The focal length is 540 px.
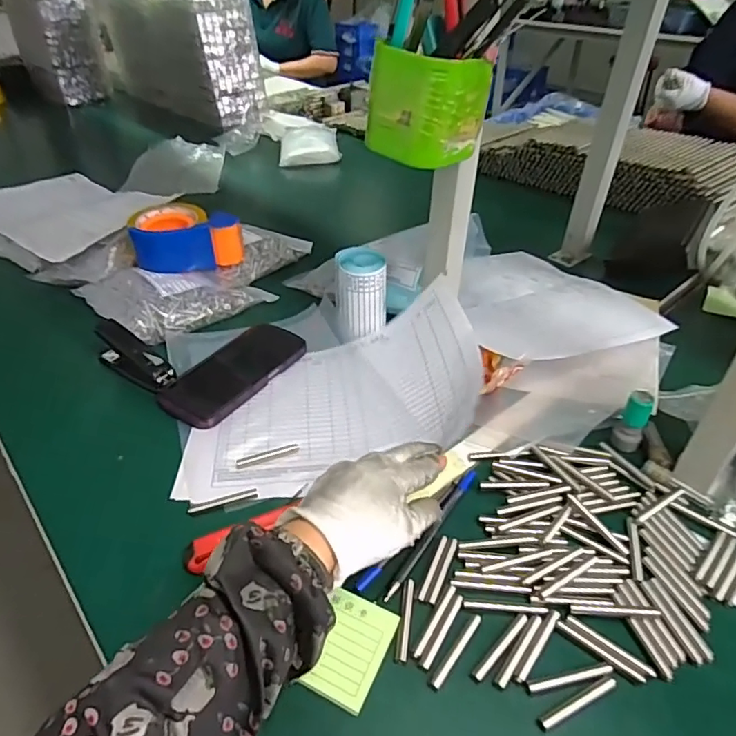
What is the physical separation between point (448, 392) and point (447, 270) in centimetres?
14.9

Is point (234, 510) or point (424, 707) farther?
point (234, 510)

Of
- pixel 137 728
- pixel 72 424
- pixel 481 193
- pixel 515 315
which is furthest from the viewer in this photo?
pixel 481 193

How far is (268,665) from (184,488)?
8.36 inches

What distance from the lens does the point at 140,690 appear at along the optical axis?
0.260 m

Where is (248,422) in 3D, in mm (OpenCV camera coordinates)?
(-121, 55, 546)

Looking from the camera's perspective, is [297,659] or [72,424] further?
[72,424]

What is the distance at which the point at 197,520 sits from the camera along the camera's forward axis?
449 mm

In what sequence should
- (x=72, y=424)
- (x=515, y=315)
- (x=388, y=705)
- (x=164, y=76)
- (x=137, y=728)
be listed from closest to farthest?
1. (x=137, y=728)
2. (x=388, y=705)
3. (x=72, y=424)
4. (x=515, y=315)
5. (x=164, y=76)

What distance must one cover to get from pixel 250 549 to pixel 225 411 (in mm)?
262

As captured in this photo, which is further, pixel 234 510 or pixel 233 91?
pixel 233 91

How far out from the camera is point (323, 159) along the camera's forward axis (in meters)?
1.242

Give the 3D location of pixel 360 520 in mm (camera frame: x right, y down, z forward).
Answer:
(-5, 99, 352)

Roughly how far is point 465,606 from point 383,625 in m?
0.061

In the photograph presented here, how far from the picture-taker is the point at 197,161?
1.187 metres

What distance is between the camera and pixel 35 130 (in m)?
2.005

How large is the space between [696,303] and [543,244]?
438 mm

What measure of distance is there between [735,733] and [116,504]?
0.472 metres

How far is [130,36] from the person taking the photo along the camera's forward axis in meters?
1.659

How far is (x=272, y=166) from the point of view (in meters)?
1.373

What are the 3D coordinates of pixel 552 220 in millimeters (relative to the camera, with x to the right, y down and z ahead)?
(375, -301, 1109)

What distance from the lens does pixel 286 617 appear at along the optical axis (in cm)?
31.5

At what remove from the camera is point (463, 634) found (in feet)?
1.236
